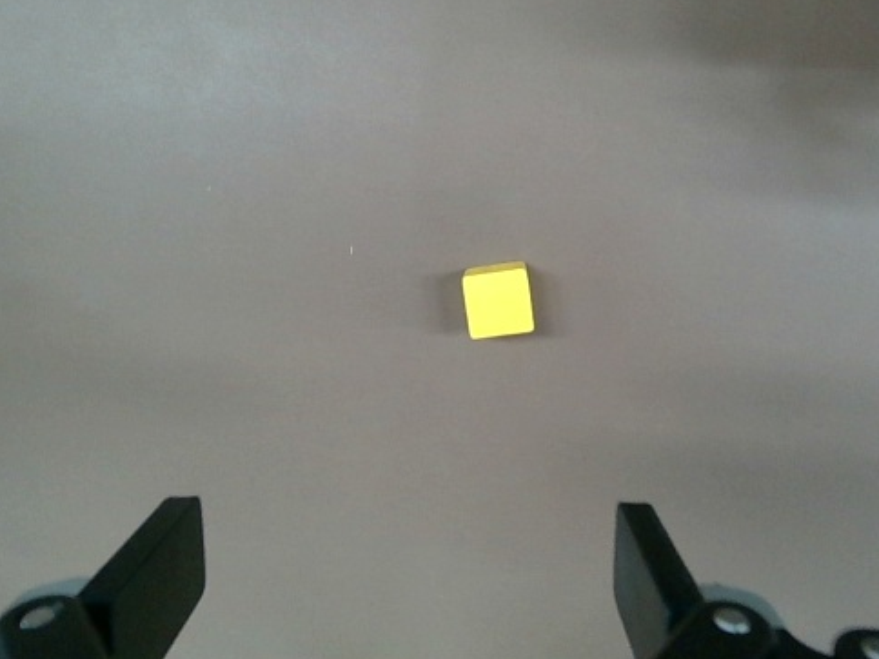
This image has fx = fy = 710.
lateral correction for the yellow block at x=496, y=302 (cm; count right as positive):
4.0
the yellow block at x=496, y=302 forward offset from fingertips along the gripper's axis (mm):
372
